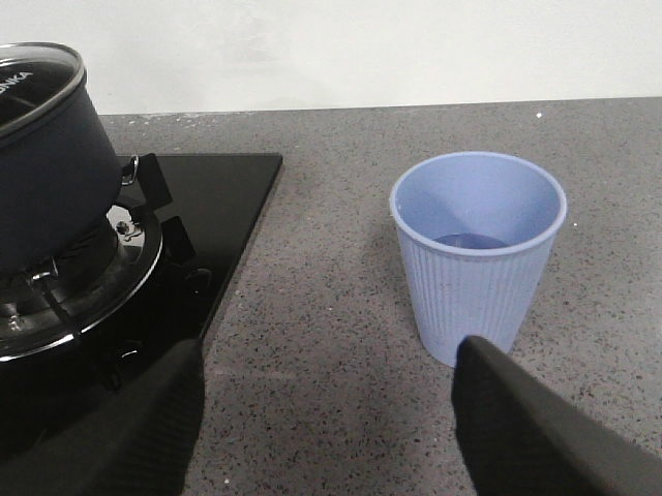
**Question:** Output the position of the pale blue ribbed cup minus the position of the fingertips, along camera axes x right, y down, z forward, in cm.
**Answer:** (8.7, -4.9, 16.5)

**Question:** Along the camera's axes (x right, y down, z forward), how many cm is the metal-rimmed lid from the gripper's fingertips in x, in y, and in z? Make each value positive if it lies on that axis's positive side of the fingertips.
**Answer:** (-17.7, -11.6, 17.4)

